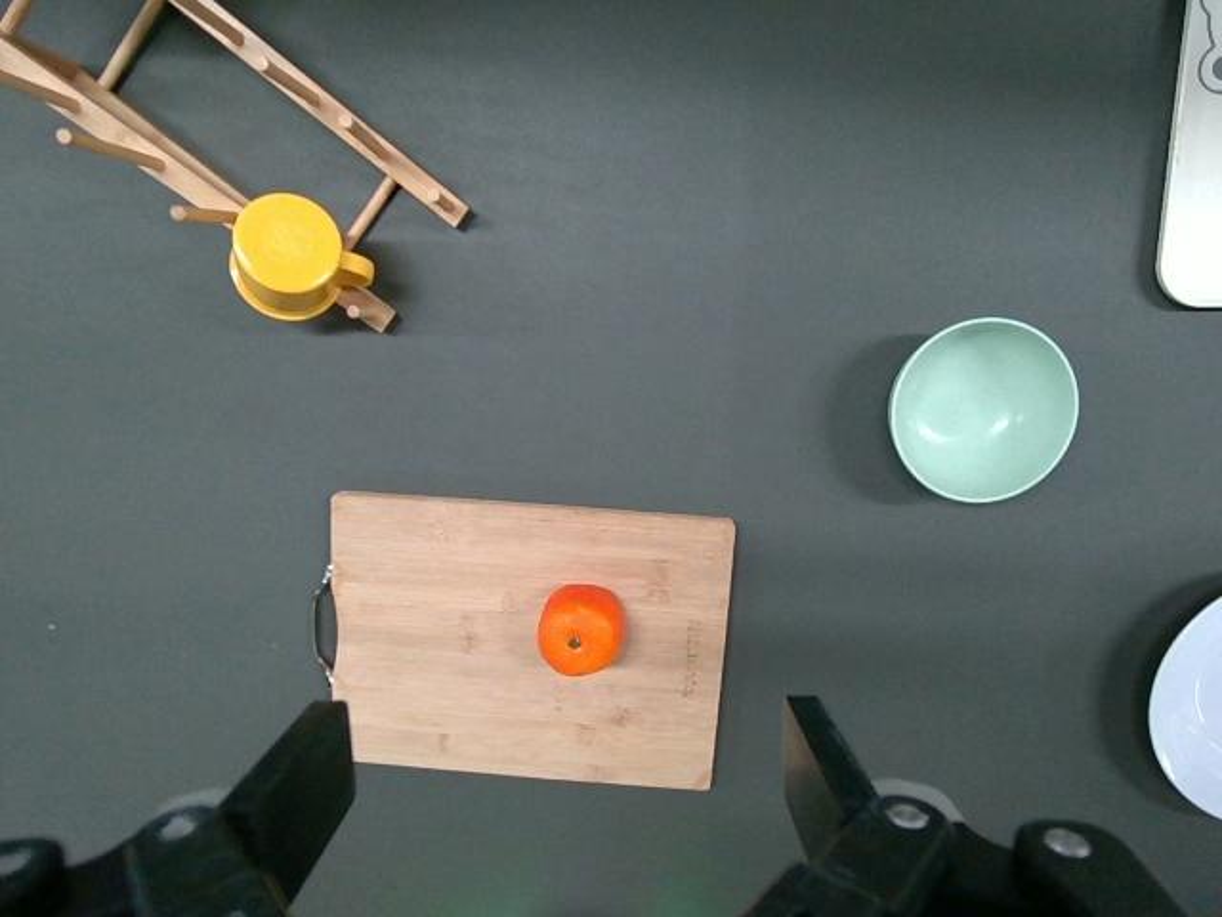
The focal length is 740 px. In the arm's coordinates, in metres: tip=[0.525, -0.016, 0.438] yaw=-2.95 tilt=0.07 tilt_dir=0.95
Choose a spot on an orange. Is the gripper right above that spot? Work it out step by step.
Orange: pixel (583, 616)
Where the gripper would land: (632, 468)
Error right in the picture ≈ -0.037 m
Error up in the picture ≈ -0.102 m
Picture right, in the arm's axes = (cos(yaw), sin(yaw)) = (cos(-2.95), sin(-2.95)) = (-0.982, -0.190)
Picture up, in the arm's axes = (-sin(yaw), cos(yaw)) = (0.190, -0.982)
Move = error right · picture right + error up · picture up = -0.037 · (-0.982, -0.190) + (-0.102) · (0.190, -0.982) = (0.017, 0.107) m
New position = tip + move = (0.525, -0.016) + (0.017, 0.107) = (0.542, 0.091) m
Distance to move = √(0.017² + 0.107²) = 0.108 m
Lined up (within 0.02 m)? 0.108 ≥ 0.02, so no
